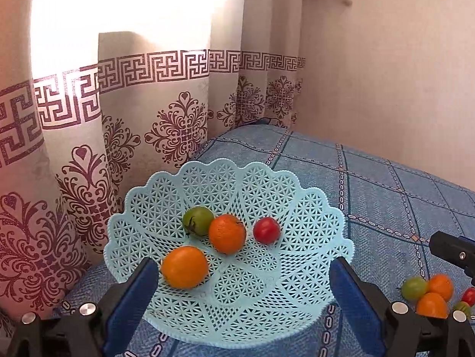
In the camera's view, which way would the smooth orange fruit at pixel (186, 264) need to slide to line up with the red tomato at pixel (266, 230): left or right? right
Which way does the red tomato at pixel (266, 230) slide in the picture if it's pulled away from the smooth orange fruit at pixel (186, 264), left or right? right
